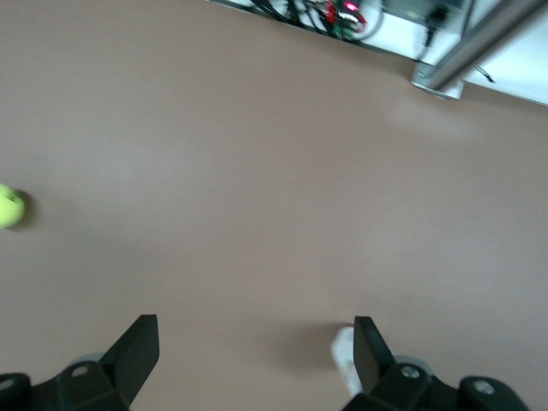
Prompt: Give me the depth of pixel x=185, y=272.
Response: 541 millimetres.

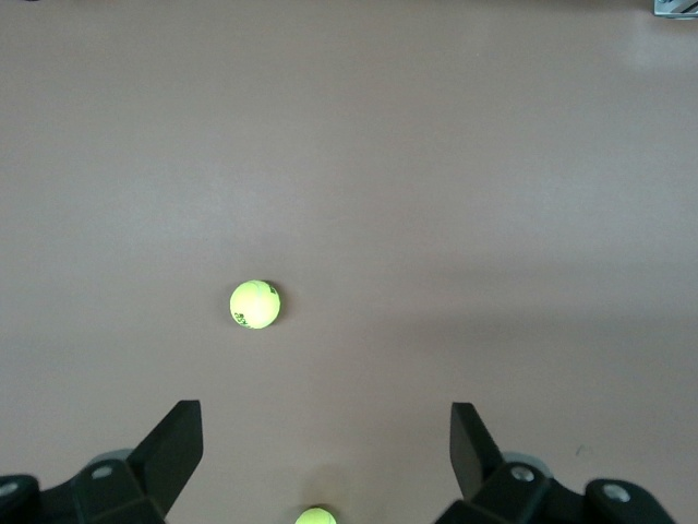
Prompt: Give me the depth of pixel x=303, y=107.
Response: 606 millimetres.

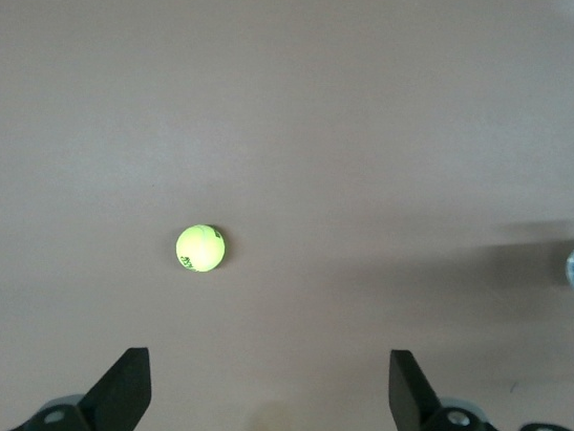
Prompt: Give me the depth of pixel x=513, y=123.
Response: 609 millimetres.

